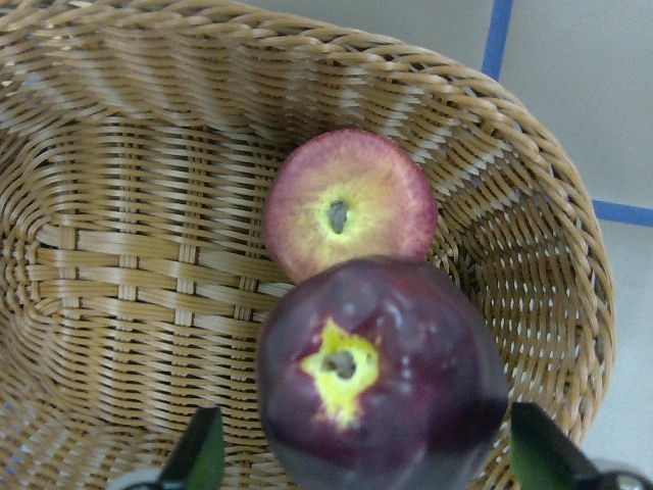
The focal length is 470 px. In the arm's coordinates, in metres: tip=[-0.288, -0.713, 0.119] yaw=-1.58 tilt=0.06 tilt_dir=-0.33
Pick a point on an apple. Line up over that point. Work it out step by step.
Apple: at (382, 380)
Where the gripper would land: (363, 415)
Error right in the image ≈ 0.005 m
Error up in the image ≈ 0.017 m
Image right, in the arm's axes = (cos(yaw), sin(yaw)) = (cos(-1.58), sin(-1.58)) = (-0.009, -1.000)
Image up, in the arm's axes = (-sin(yaw), cos(yaw)) = (1.000, -0.009)
Move = error right × image right + error up × image up = 0.005 × (-0.009, -1.000) + 0.017 × (1.000, -0.009) = (0.017, -0.005) m
Goal = tip + move = (-0.288, -0.713) + (0.017, -0.005) = (-0.271, -0.718) m
Distance to move = √(0.017² + (-0.005)²) = 0.018 m
Lined up before the move (within 0.02 m)? 0.018 < 0.02, so yes
